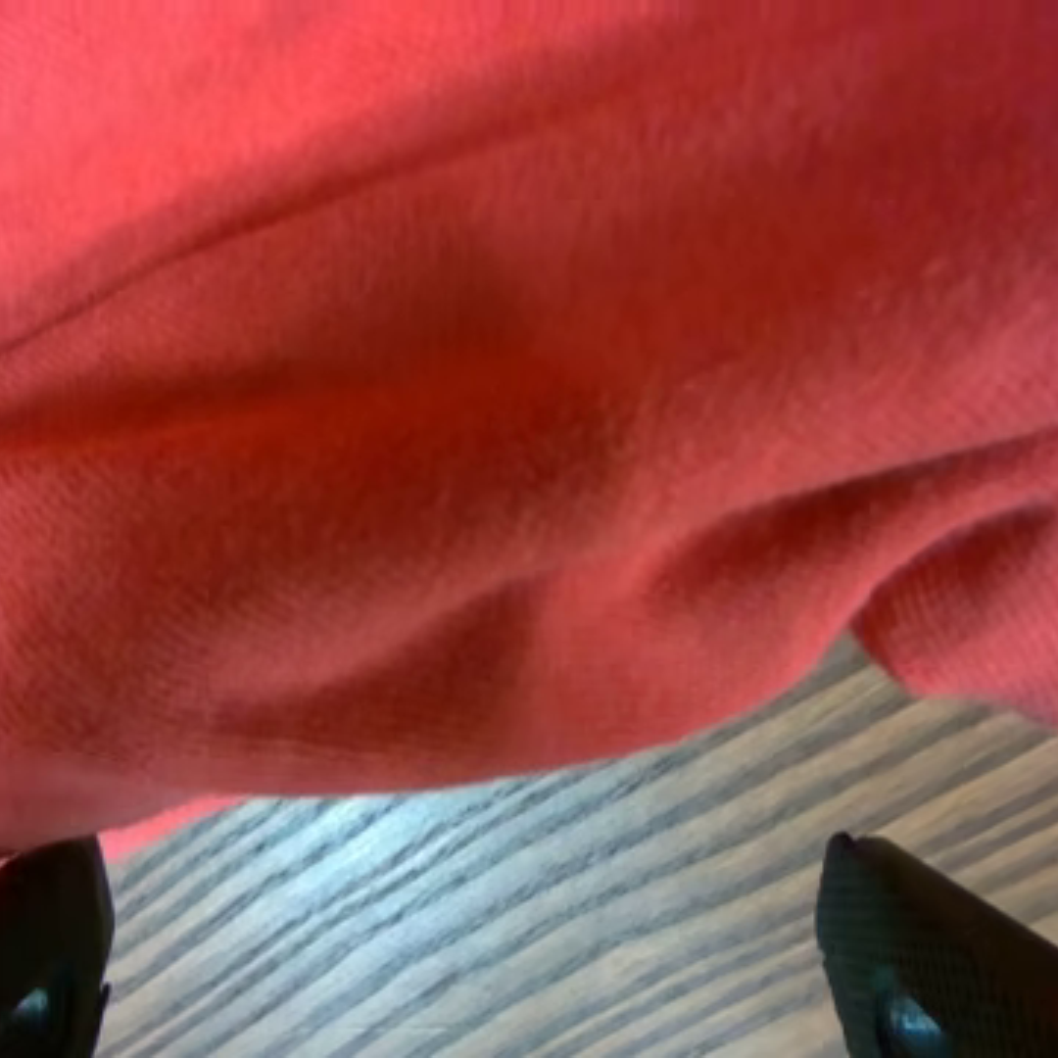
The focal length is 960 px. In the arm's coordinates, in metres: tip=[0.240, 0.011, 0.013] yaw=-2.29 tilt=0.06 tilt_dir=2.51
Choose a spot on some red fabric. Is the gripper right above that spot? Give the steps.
Red fabric: at (263, 398)
Spot straight below the gripper: (482, 795)
Gap right in the picture ≈ -0.022 m
Gap up in the picture ≈ 0.042 m
Picture right, in the arm's axes = (cos(yaw), sin(yaw)) = (cos(-2.29), sin(-2.29)) = (-0.659, -0.752)
Picture up, in the arm's axes = (-sin(yaw), cos(yaw)) = (0.752, -0.659)
Move = gap right × picture right + gap up × picture up = -0.022 × (-0.659, -0.752) + 0.042 × (0.752, -0.659) = (0.046, -0.011) m
New position = tip + move = (0.240, 0.011) + (0.046, -0.011) = (0.286, 0.000) m
Length of the move = √(0.046² + (-0.011)²) = 0.047 m
Lined up (within 0.02 m)? 0.047 ≥ 0.02, so no
